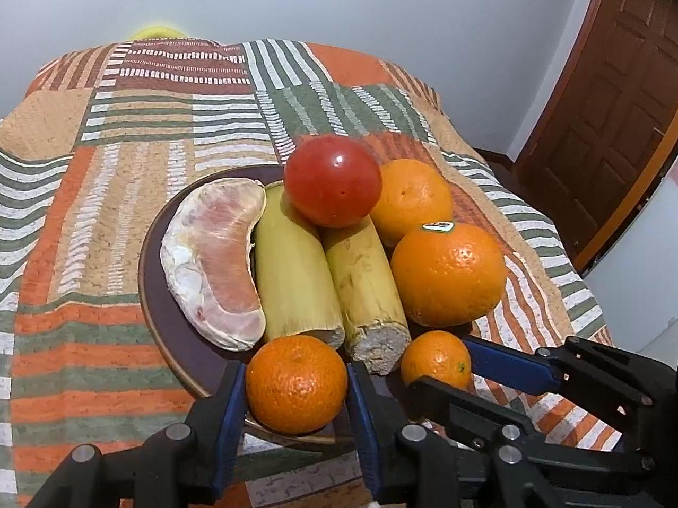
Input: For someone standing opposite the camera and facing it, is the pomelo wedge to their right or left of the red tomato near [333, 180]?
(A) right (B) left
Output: A
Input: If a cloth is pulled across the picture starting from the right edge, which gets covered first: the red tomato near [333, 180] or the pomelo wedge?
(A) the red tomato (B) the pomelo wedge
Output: A
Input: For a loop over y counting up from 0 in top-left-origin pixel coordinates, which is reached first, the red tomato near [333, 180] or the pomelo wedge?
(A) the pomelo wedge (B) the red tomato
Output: B
